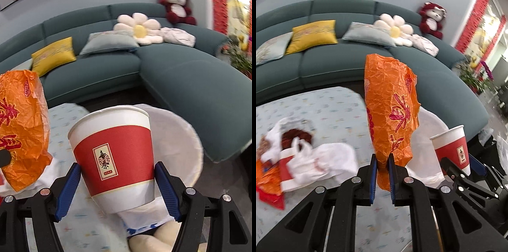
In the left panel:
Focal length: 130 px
Give the depth of the white-lined bin at (184, 137) relative to the camera. Use centimeters.
29.2 centimetres
which is nearer, point (155, 113) or the red-and-white paper cup at (115, 156)
the red-and-white paper cup at (115, 156)
Estimate the camera's range to point (214, 49). Use centimeters.
91.0 centimetres
From the camera, how far is point (53, 146)? Use centimeters.
31.4 centimetres
What is the depth value of point (105, 26)? Use centimeters.
108.8 centimetres
From where this photo was taken, how far away is point (60, 232)? Use centimeters.
16.7 centimetres
